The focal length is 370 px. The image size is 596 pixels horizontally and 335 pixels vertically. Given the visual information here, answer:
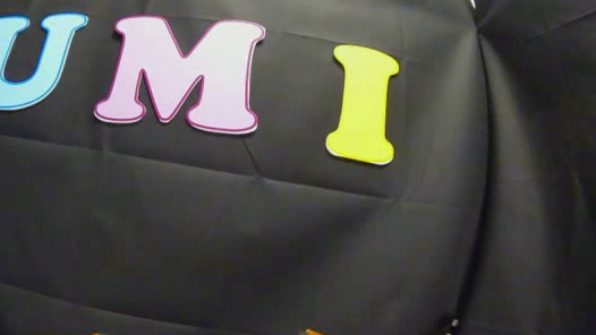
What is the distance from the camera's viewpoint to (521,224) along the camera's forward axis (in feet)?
2.67

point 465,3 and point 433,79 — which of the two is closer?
point 433,79

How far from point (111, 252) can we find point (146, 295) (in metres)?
0.13

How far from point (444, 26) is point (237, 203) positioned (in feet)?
2.87

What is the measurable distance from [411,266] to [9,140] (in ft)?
3.32

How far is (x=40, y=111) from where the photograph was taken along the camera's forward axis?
2.337 feet

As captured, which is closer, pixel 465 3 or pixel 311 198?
pixel 311 198

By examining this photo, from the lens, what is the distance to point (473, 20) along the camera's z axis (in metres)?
1.06

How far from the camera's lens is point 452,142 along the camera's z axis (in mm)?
920

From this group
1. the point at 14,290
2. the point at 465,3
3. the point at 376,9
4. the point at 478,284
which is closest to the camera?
the point at 14,290

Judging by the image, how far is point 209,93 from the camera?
802 millimetres

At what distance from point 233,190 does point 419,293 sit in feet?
1.72

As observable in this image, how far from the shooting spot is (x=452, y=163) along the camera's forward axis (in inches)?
35.68

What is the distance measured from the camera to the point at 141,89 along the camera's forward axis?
0.77 meters

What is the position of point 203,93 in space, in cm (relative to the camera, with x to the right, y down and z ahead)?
(-20.5, -19.4, 80.0)

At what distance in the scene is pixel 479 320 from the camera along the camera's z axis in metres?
0.83

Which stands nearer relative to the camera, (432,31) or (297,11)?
(297,11)

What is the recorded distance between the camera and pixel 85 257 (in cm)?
66.4

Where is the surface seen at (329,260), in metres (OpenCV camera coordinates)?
(0.073, 0.226, 0.775)

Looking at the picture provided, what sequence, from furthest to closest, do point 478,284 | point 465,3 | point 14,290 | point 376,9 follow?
1. point 465,3
2. point 376,9
3. point 478,284
4. point 14,290

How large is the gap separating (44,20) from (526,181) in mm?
1358

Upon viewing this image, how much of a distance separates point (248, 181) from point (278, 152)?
0.10 m

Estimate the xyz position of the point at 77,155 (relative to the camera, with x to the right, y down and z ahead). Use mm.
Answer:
(-476, -36, 709)
